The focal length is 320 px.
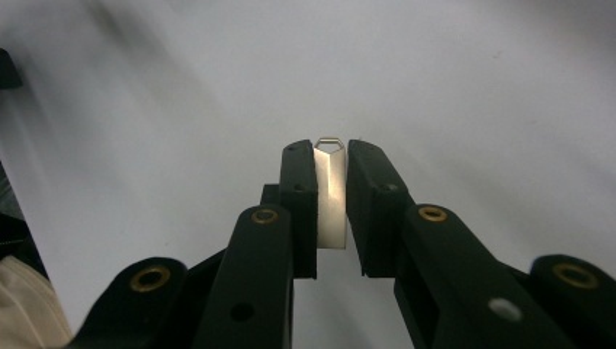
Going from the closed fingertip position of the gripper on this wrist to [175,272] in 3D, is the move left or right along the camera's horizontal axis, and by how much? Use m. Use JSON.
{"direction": "left", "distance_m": 0.034}

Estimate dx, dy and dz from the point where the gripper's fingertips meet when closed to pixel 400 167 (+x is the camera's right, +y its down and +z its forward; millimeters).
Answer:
(33, -9, 29)

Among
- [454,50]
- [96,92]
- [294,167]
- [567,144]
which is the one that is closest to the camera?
[294,167]

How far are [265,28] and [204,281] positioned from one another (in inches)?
6.22

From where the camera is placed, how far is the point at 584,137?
0.126 m

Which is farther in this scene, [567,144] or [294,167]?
[567,144]

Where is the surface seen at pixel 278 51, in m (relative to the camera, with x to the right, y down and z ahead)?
(-0.016, -0.068, 0.176)

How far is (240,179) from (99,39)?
15.7 cm

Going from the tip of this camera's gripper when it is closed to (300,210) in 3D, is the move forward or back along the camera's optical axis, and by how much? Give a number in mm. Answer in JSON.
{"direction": "back", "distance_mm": 33}

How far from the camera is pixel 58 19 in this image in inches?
9.26

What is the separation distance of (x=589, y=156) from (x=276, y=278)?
0.137 meters

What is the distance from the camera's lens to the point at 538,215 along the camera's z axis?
0.401 feet

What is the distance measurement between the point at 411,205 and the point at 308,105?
0.317 feet

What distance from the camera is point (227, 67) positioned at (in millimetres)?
182

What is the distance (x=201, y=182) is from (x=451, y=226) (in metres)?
0.130

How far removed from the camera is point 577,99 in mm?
130

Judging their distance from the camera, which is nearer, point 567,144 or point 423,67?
point 567,144

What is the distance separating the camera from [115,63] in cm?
20.8

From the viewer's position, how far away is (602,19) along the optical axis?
0.445 ft

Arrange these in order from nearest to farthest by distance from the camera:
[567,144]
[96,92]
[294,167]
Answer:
[294,167], [567,144], [96,92]

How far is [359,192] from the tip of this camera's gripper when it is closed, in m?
0.027

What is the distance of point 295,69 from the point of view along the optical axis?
6.67 inches

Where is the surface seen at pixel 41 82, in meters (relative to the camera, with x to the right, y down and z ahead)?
(-0.188, -0.065, 0.222)

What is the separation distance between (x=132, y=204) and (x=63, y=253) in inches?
2.01

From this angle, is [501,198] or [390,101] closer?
[501,198]

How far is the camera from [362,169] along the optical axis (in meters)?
0.086

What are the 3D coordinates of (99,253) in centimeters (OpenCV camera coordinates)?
(-11.4, 4.3, 17.1)
